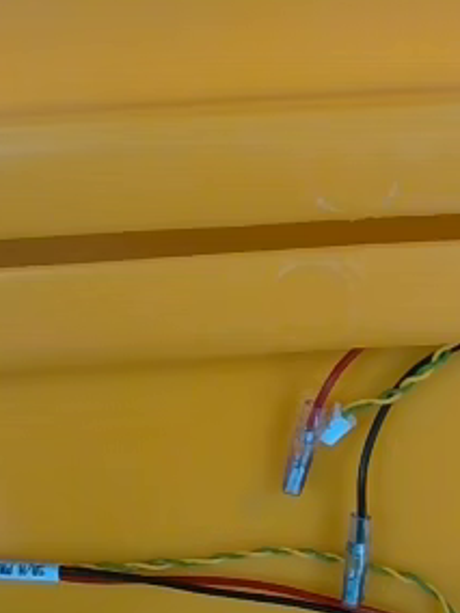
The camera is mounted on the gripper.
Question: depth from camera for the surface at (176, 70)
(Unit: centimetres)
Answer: 18 centimetres

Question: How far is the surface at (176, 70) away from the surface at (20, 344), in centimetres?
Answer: 8 centimetres

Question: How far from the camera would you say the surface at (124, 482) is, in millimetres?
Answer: 196 millimetres

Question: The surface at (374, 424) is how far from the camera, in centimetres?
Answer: 19 centimetres

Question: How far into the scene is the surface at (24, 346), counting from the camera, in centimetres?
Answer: 13 centimetres

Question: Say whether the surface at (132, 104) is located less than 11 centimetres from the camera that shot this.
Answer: Nope

